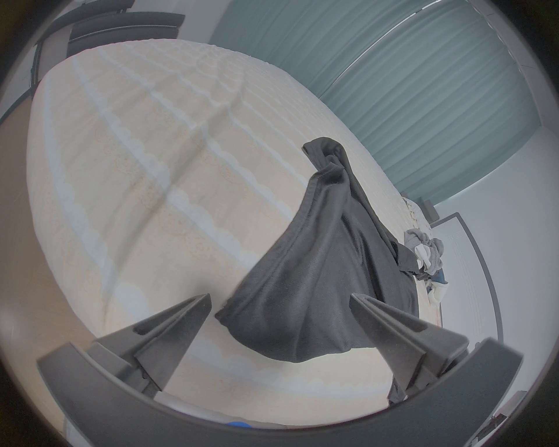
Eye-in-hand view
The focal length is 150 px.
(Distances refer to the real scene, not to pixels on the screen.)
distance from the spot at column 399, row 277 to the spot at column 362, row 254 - 17.8 centimetres.
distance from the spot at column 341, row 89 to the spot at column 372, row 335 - 171.9 centimetres.
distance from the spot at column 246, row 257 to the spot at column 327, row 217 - 13.1 centimetres.
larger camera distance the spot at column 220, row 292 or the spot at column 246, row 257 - The spot at column 246, row 257.
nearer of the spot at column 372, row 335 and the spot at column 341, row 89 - The spot at column 372, row 335.
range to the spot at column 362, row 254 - 23.5 centimetres.
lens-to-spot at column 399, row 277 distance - 29.5 centimetres.
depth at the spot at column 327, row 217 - 20.5 centimetres.
